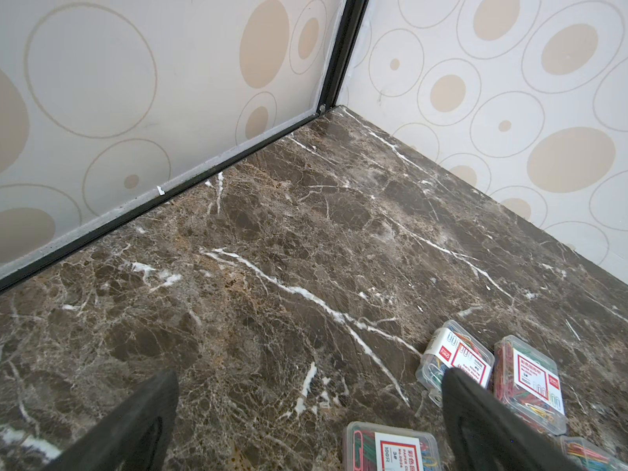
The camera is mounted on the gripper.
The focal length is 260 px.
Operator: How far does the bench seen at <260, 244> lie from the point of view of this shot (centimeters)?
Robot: 29
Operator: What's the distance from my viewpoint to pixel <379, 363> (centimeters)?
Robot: 25
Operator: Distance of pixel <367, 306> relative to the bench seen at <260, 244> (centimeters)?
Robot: 13
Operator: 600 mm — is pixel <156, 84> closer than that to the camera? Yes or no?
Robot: Yes
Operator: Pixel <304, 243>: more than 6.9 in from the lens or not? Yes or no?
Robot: Yes
